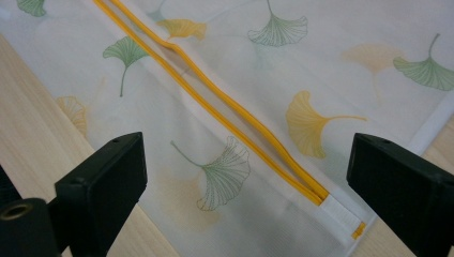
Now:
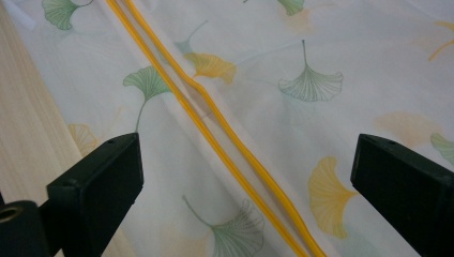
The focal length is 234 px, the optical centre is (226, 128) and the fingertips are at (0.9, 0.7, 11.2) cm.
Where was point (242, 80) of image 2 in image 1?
[213, 35]
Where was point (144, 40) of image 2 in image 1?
[117, 15]
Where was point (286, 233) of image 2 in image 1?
[270, 160]
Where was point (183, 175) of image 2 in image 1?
[169, 125]
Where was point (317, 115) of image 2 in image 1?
[287, 57]
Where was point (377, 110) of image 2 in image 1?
[343, 45]
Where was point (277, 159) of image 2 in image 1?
[255, 99]
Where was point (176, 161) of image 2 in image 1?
[161, 114]
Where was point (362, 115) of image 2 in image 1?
[329, 51]
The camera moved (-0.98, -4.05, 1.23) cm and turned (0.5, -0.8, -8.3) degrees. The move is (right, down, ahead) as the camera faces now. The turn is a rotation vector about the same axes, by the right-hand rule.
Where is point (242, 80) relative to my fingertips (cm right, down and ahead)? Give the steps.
In image 1: (213, 35)
Lens distortion: small
With the camera's turn undone = (213, 35) rotated by (-0.5, 0.8, 8.3) degrees = (230, 37)
Disparity in y = 37 - 80 = -43 px
Pixels from centre = 37 - 128 = -91 px
Depth = (focal length * move down - pixels from centre * move ahead) / disparity = (234 * (-4.05) - (-91) * 1.23) / (-43) = (-947.7 - (-111.93)) / (-43) = -835.77 / (-43) = 19.4 cm
Right of the camera = (x - centre x) * depth / focal length = (242 - 226) * 19.4 / 234 = 1.3 cm
Down from the camera = (y - centre y) * depth / focal length = (80 - 128) * 19.4 / 234 = -4.0 cm
Offset = (right, down, depth) - fingertips = (1.3, -4.0, 19.4) - (0.9, 0.7, 11.2) = (0.4, -4.7, 8.2) cm
Between the fingers? no
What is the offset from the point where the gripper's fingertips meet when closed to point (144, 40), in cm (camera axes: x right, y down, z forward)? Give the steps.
In image 1: (117, 15)
Lens distortion: small
With the camera's turn undone = (117, 15) rotated by (-0.5, 0.8, 8.3) degrees = (138, 4)
Disparity in y = 4 - 40 = -36 px
Pixels from centre = 4 - 128 = -124 px
Depth = (focal length * move down - pixels from centre * move ahead) / disparity = (234 * (-4.05) - (-124) * 1.23) / (-36) = (-947.7 - (-152.52)) / (-36) = -795.18 / (-36) = 22.1 cm
Right of the camera: about -7.9 cm
Down from the camera: about -8.4 cm
Offset = (right, down, depth) - fingertips = (-7.9, -8.4, 22.1) - (0.9, 0.7, 11.2) = (-8.8, -9.1, 10.9) cm
Between the fingers? no
